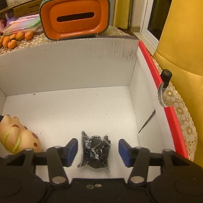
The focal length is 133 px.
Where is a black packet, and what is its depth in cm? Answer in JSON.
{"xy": [95, 150], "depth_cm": 17.6}
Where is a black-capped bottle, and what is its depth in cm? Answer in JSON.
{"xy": [166, 78], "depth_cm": 20.7}
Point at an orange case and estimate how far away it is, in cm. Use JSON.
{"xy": [74, 19], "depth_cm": 29.5}
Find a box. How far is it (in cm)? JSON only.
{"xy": [148, 60], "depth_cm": 15.3}
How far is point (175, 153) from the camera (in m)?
0.080
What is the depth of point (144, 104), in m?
0.182
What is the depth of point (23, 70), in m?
0.201
